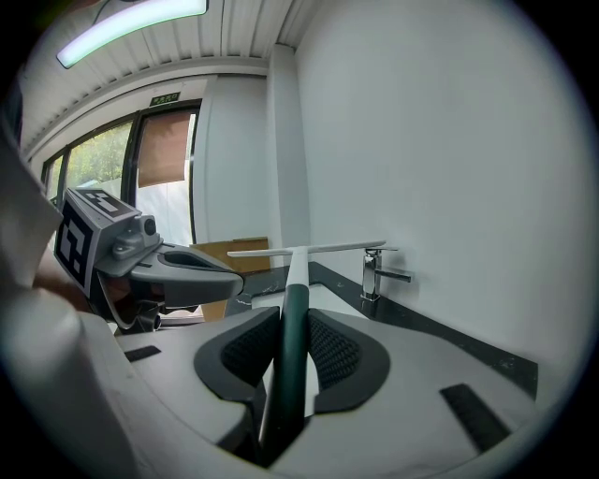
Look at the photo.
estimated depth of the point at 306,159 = 0.78 meters
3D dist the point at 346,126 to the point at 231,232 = 1.07 meters
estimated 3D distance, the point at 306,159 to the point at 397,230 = 0.66 meters
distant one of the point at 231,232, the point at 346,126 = The point at 231,232
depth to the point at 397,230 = 0.37 meters
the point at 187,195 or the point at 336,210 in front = The point at 336,210
